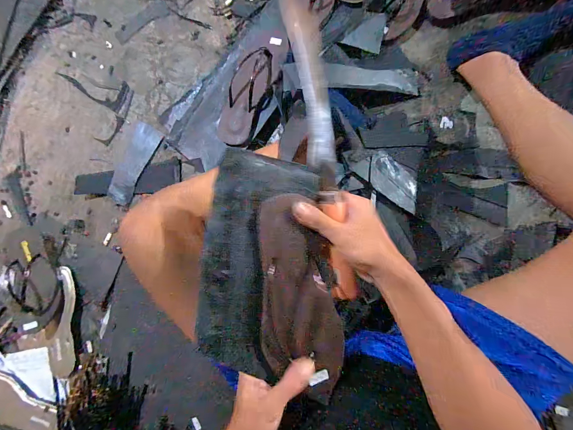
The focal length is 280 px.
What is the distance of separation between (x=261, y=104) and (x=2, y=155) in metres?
0.69

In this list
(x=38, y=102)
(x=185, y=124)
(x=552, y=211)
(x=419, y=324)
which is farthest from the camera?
(x=38, y=102)

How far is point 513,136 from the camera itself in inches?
19.00

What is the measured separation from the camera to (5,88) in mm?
720

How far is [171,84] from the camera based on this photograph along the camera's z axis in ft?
2.14

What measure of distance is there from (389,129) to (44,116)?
0.82 m

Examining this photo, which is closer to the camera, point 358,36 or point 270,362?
point 270,362

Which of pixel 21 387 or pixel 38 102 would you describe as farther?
pixel 38 102

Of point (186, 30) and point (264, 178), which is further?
point (186, 30)

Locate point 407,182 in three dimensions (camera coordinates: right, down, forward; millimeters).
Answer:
(226, -61, 518)

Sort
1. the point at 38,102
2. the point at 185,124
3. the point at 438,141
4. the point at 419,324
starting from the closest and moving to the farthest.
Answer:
the point at 419,324, the point at 438,141, the point at 185,124, the point at 38,102

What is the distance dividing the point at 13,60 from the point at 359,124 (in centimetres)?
89.9

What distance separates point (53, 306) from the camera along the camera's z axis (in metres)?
0.64

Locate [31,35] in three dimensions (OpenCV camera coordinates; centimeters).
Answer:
(-65.4, -46.0, 71.2)

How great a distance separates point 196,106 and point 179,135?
0.08 metres

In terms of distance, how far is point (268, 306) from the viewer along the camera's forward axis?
0.32 metres

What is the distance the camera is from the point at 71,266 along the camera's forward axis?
0.66 m

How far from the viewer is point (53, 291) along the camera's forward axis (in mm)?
644

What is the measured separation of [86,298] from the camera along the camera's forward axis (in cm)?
65.1

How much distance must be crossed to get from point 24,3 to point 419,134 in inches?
39.98

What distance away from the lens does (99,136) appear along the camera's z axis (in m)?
0.69

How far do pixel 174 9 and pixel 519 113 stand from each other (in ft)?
2.53

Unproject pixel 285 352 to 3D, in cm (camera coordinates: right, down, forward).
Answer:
(-0.1, 15.5, 31.2)
